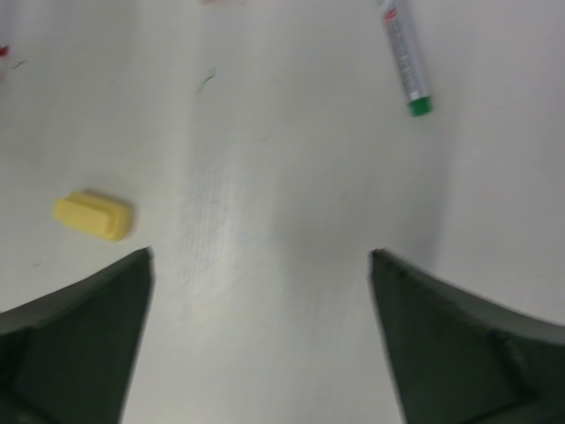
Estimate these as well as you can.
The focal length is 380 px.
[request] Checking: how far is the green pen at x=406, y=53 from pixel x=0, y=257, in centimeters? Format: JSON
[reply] {"result_cm": 29.4}
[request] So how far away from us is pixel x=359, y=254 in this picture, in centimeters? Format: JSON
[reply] {"result_cm": 21.4}
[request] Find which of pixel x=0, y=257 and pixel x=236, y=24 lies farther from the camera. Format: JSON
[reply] {"result": "pixel x=0, y=257"}
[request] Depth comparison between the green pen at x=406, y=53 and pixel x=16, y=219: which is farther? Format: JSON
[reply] {"result": "pixel x=16, y=219"}
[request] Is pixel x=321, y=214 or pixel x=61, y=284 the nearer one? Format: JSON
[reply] {"result": "pixel x=321, y=214"}
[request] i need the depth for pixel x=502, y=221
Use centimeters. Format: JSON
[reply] {"result_cm": 19.9}
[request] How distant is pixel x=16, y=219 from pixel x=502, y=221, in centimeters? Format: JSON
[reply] {"result_cm": 30.3}
